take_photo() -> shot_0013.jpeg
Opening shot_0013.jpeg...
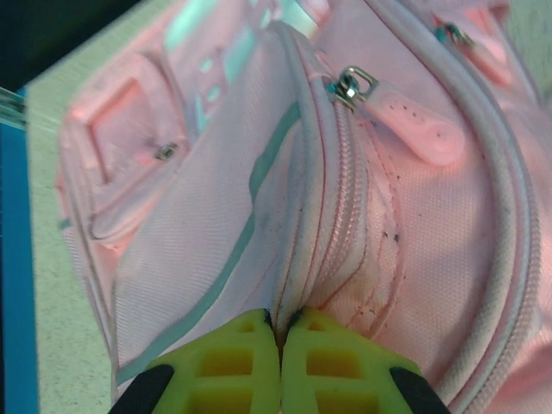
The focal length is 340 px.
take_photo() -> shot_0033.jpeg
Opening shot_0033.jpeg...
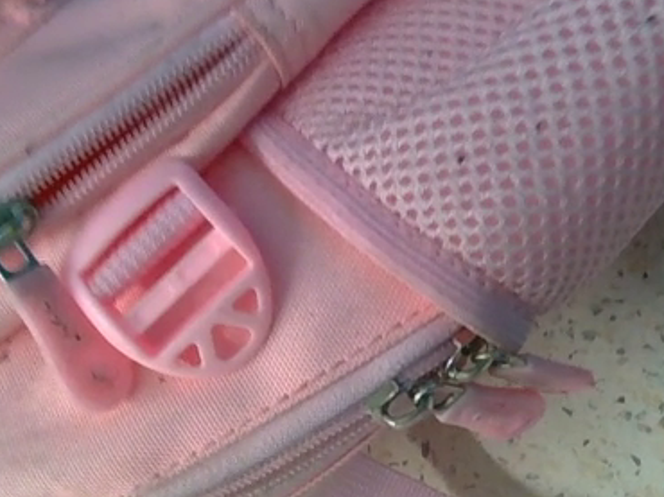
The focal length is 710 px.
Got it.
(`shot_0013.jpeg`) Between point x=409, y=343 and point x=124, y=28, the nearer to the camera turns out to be point x=409, y=343.
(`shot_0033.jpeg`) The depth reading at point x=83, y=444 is 13.6 cm.
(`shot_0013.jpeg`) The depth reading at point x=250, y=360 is 6.9 cm.
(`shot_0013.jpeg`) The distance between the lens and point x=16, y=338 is 41.7 cm.
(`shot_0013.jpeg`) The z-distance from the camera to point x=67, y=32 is 46.0 cm.
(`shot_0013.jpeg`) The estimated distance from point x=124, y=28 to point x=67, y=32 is 9.7 cm.
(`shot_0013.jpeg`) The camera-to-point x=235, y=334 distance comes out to 7.5 cm.
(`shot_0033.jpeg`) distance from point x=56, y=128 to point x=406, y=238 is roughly 6.9 cm
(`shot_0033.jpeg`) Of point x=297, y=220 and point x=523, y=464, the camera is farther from point x=523, y=464.
